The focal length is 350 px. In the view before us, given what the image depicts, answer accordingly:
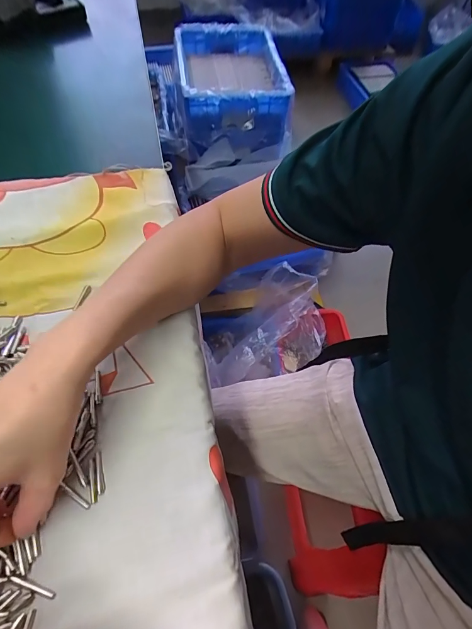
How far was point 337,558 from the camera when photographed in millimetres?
616

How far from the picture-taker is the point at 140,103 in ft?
1.65

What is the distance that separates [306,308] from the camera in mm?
899

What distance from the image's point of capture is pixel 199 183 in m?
1.01

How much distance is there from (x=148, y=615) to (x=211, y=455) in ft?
0.33

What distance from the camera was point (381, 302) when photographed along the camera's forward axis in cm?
63.0

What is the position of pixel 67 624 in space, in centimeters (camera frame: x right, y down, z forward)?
(-10.2, 18.8, 21.3)

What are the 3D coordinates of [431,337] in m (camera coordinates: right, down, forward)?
(0.138, 0.016, 0.249)

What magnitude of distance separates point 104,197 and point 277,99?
0.72 m

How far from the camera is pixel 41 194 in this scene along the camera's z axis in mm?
399

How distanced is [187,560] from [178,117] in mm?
1035

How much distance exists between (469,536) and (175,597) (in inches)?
9.67

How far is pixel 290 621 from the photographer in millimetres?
743

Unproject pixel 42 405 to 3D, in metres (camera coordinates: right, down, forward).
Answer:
(-0.110, 0.052, 0.200)

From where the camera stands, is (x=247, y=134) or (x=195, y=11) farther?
(x=195, y=11)

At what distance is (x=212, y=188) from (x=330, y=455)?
2.790ft

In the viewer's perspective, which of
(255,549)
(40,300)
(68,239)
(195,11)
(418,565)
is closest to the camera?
(40,300)

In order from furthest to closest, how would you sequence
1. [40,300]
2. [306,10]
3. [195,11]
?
[306,10] → [195,11] → [40,300]

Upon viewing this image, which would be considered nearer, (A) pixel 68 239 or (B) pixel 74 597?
(B) pixel 74 597

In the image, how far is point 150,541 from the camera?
238mm

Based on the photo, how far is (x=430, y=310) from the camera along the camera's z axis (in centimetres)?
24.1

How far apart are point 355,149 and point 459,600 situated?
1.489ft

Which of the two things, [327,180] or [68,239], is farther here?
[68,239]
